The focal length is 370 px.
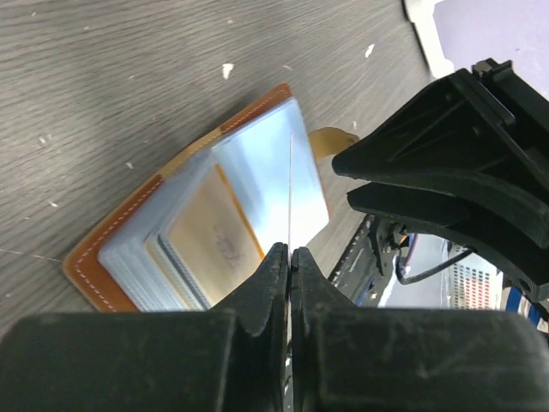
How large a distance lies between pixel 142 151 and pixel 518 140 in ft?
0.567

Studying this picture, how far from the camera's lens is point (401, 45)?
480 mm

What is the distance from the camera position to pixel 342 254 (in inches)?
13.98

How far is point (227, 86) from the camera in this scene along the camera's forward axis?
8.20 inches

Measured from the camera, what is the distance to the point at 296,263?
4.64 inches

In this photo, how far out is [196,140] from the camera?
0.611 feet

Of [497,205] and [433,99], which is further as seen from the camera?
[433,99]

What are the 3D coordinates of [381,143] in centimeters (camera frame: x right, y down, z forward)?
(5.9, -3.4, 20.2)

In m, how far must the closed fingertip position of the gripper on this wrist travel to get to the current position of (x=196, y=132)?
0.083

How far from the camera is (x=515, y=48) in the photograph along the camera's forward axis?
56.9cm

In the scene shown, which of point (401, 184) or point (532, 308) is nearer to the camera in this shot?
point (401, 184)

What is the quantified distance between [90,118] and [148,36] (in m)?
0.048

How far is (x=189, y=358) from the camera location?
32 millimetres

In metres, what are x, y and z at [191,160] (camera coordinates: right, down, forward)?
(-0.039, -0.021, 0.179)

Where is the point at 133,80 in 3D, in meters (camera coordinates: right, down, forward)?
(-0.059, -0.053, 0.160)

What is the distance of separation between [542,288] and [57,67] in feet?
0.739

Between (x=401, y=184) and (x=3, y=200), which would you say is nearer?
(x=3, y=200)

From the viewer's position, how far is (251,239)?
8.06 inches

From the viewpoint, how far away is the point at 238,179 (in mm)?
197

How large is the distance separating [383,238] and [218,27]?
29.5cm

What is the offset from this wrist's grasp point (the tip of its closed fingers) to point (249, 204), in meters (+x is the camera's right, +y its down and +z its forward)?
(-0.019, -0.019, 0.056)

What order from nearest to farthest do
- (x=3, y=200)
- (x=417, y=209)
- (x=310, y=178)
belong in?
(x=3, y=200)
(x=417, y=209)
(x=310, y=178)

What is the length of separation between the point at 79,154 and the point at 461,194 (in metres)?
0.164

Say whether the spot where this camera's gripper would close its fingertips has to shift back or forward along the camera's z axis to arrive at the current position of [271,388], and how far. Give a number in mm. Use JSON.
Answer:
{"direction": "back", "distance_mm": 90}

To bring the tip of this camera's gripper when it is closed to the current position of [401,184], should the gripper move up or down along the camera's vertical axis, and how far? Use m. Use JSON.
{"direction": "up", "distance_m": 0.030}

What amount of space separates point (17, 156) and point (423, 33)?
0.549m

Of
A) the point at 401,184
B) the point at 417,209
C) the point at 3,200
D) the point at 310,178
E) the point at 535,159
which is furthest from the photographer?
the point at 310,178
